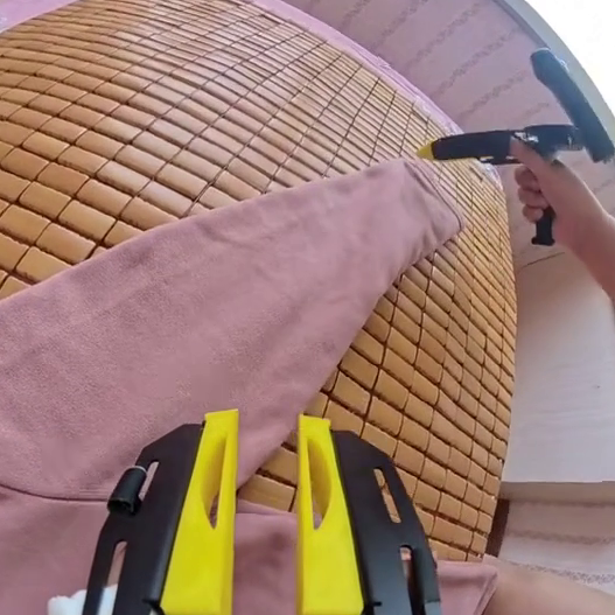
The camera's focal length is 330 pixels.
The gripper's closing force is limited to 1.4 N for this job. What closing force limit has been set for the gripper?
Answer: 1.4 N
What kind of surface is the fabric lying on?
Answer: A mat of tan-brown rectangular tiles
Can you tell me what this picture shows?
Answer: A gripper with yellow jaws is held over a pink garment spread on a tiled mat, while a hand holds another black and yellow device near the far end of a sleeve.
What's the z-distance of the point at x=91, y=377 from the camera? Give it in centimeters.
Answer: 14.4
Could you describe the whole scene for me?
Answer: A dusty pink garment with a long sleeve is laid out on a mat made of many small brown tiles. Black and yellow gripper jaws point toward it from the bottom of the view, and at the upper right a hand holds a similar black and yellow tool by the end of the sleeve. Pale pink patterned material and a white surface can be seen around the mat.
